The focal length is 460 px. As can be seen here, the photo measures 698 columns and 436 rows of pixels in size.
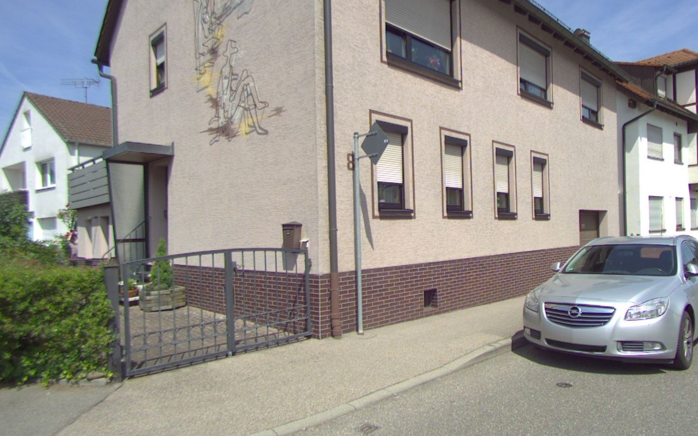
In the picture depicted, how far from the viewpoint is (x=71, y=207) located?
1501cm

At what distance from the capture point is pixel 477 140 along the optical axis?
29.6ft

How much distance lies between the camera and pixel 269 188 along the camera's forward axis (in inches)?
282

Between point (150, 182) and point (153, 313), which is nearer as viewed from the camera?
point (153, 313)

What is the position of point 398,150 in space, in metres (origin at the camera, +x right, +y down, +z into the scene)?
(0.82, -1.06, 7.60)

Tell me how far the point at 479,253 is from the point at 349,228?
3433 millimetres

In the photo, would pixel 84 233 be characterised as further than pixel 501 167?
Yes

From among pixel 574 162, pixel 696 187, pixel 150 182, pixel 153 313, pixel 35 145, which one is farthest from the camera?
pixel 35 145

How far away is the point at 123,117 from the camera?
39.3 ft

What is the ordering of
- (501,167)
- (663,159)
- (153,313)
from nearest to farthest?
(153,313), (501,167), (663,159)

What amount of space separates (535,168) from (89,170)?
12106 mm

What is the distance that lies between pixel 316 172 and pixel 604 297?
3.85m

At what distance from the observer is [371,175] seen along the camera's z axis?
6.97 metres

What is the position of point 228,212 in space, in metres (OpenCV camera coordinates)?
(-2.06, -0.09, 8.07)

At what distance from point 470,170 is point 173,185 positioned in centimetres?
601

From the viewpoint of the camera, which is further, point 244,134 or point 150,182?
point 150,182

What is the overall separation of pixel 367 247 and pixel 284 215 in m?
1.29

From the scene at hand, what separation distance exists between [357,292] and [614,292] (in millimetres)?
3323

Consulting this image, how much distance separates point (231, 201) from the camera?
799 cm

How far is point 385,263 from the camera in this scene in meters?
7.08

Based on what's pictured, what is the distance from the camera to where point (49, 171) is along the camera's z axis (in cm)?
2305

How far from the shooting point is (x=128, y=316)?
826 cm

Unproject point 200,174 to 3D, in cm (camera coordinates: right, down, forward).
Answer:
(-277, -78, 886)
